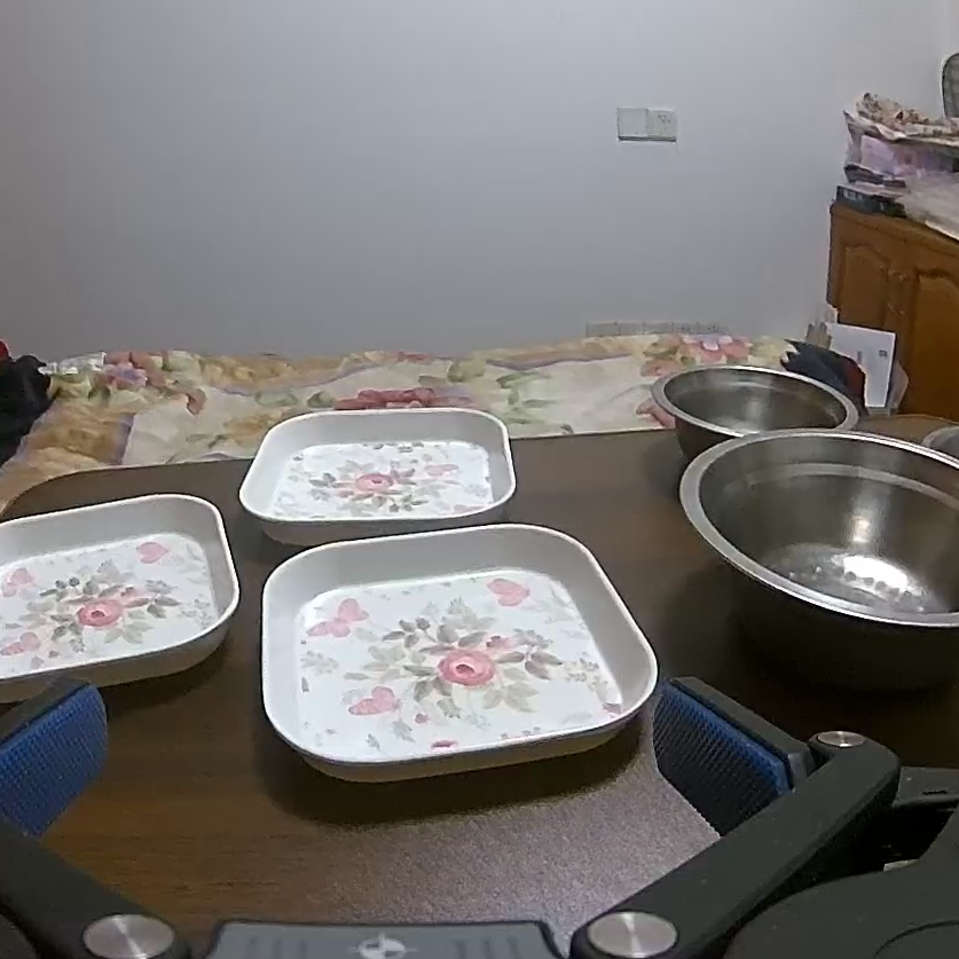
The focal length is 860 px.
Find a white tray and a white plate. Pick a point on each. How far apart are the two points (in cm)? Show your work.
White tray: pixel (425, 654), depth: about 35.7 cm
White plate: pixel (336, 473), depth: about 52.3 cm
Difference across the image: about 9.3 cm
Depth difference = 52.3 - 35.7 = 16.6 cm
Straight-line distance = sqrt(difference across the image^2 + depth difference^2) = sqrt(9.3^2 + 16.6^2) = 19.0 cm
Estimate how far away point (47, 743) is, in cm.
12.0
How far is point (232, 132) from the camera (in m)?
2.04
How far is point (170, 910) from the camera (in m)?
0.24
